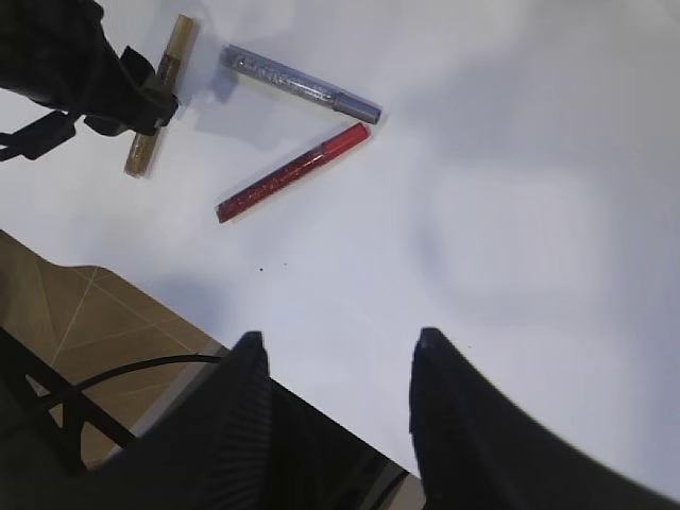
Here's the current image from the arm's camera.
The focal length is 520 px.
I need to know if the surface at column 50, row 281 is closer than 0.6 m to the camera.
no
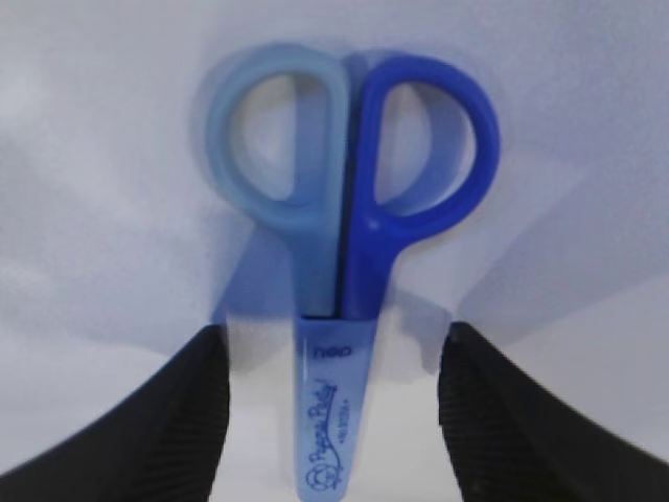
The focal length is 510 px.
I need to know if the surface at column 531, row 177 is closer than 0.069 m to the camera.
no
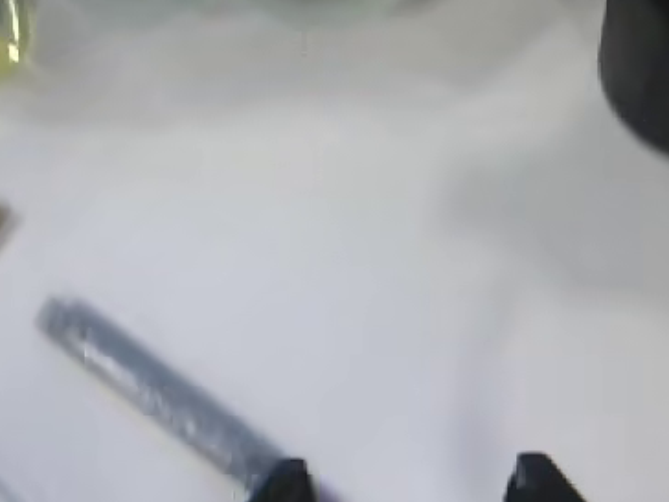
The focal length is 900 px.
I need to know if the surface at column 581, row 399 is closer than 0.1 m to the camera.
no
